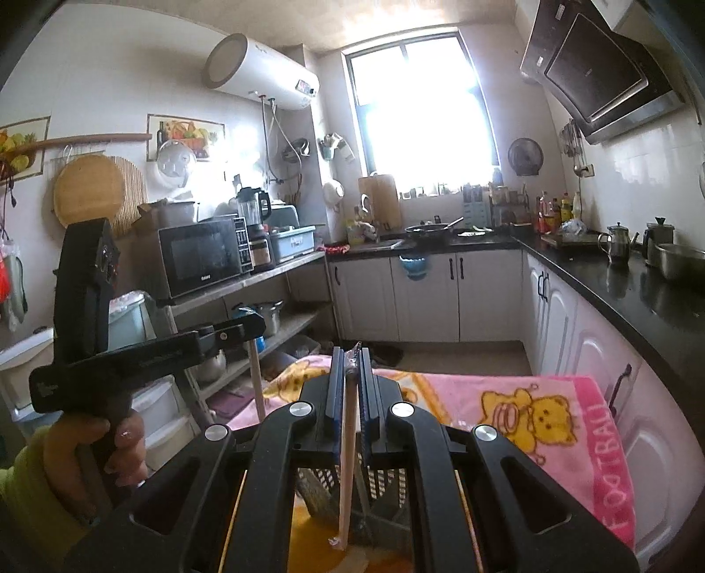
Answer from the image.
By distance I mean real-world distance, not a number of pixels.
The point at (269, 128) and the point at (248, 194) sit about 78 centimetres from each other.
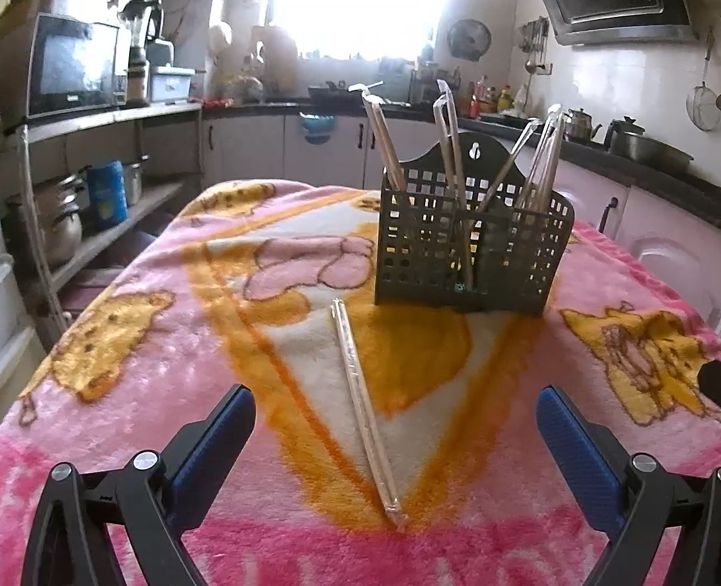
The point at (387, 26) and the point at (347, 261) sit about 220 centimetres from each other.
